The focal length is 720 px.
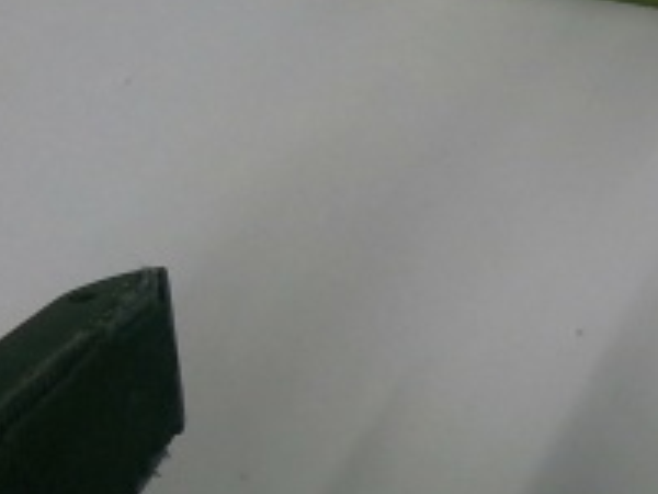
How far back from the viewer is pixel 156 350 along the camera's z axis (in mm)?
82

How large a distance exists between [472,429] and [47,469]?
8.8 cm

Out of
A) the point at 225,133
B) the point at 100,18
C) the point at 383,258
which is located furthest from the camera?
the point at 100,18

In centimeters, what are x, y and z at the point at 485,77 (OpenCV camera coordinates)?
(4.2, -4.5, 18.6)

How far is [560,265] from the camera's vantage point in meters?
0.155

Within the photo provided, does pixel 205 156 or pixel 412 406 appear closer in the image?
pixel 412 406

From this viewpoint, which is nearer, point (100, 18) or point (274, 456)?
point (274, 456)

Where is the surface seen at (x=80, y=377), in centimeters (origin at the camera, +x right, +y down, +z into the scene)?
(-2.2, 1.2, 7.1)

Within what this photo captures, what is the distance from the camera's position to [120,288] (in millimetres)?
83

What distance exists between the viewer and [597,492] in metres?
0.128

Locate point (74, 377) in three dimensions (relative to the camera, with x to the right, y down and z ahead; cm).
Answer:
(-2.3, 1.2, 7.1)

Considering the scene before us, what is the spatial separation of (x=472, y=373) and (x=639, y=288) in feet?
0.144

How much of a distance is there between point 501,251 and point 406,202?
0.025 meters

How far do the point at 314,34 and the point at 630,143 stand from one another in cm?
8.9

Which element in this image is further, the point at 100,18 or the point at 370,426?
the point at 100,18

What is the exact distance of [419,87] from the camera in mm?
185

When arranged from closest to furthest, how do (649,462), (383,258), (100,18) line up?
1. (649,462)
2. (383,258)
3. (100,18)

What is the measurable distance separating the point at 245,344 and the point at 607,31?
13.3cm

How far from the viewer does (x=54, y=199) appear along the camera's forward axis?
17.2 cm

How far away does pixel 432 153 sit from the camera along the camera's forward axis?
0.173 m

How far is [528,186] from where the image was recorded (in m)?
0.167

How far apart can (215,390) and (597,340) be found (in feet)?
0.257

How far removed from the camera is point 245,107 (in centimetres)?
18.4
